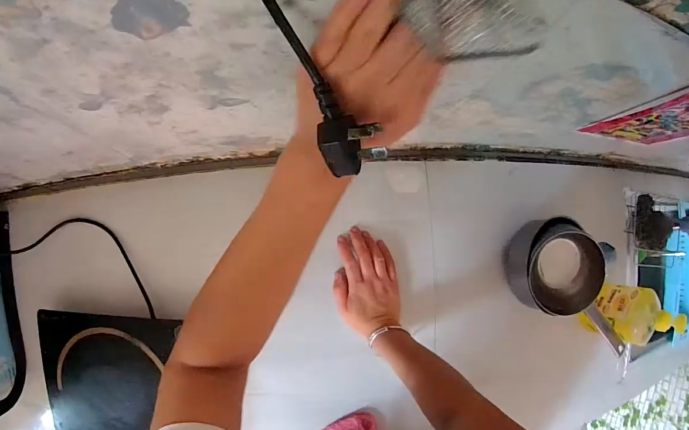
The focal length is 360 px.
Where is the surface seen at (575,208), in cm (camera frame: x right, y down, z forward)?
(46.5, -2.4, 61.5)

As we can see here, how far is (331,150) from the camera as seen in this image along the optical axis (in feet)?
0.690

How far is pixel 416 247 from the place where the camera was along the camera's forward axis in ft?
1.862

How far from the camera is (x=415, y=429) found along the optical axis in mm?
561

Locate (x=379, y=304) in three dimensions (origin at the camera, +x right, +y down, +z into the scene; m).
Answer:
(0.054, 0.130, 0.520)

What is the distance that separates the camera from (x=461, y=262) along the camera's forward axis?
0.588m

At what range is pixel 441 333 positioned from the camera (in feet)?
1.905

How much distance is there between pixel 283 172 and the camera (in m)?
0.269

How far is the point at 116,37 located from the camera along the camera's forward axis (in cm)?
16.2

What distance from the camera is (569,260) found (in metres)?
0.524

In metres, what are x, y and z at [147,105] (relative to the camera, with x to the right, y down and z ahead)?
(-0.167, -0.100, 0.273)

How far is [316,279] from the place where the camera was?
2.270ft
